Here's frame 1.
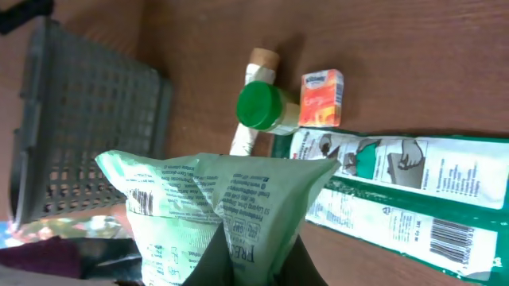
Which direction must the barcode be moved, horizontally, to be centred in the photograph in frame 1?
left
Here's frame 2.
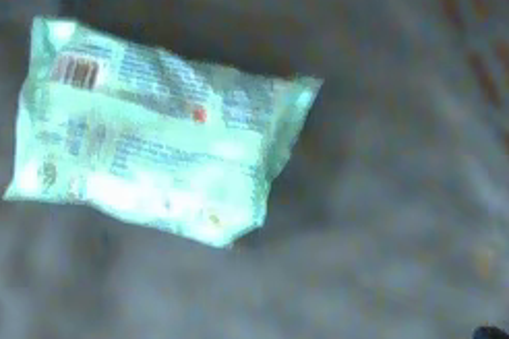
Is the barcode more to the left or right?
left
